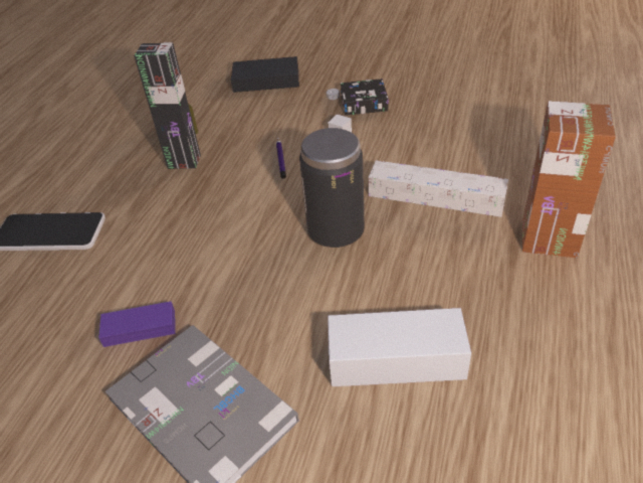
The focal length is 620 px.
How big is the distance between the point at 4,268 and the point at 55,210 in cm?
12.9

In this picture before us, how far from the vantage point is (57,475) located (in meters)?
0.662

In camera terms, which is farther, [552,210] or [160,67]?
[160,67]

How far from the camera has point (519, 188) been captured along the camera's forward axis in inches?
37.41

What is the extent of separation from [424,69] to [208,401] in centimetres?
81.6

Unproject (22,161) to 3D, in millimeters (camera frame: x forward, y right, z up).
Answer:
(1092, -528, 141)

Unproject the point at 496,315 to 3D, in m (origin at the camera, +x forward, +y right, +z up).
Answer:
(0.777, 0.220, -0.093)

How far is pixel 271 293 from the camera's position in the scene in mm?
829

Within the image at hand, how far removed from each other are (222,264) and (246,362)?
176 mm

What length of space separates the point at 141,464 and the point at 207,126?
0.651 metres

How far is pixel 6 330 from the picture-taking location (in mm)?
813

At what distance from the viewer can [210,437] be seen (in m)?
0.664

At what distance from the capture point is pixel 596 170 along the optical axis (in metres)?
0.738

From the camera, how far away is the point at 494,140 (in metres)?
1.044

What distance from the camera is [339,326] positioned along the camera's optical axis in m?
0.716

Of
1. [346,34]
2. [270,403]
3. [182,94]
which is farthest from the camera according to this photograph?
[346,34]

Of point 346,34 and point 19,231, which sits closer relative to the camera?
point 19,231
